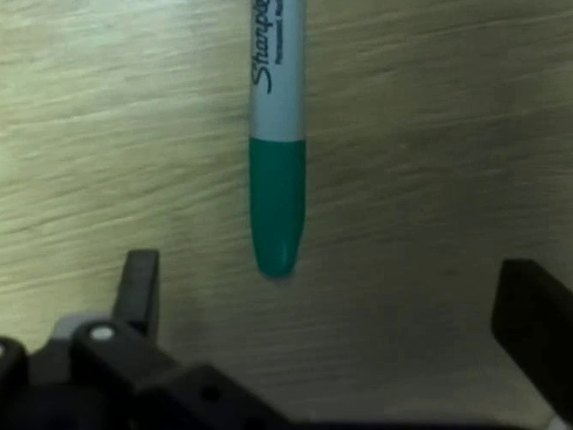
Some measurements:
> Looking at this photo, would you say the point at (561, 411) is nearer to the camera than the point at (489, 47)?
Yes.
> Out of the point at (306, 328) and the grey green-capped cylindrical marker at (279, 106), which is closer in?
The grey green-capped cylindrical marker at (279, 106), I think.
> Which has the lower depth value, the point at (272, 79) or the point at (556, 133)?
The point at (272, 79) is in front.
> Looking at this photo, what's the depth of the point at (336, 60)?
That's 23.0 centimeters.
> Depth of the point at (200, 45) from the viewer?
About 22.1 centimeters from the camera.
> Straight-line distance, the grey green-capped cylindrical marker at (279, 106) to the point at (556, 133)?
Roughly 10.5 centimeters in a straight line.
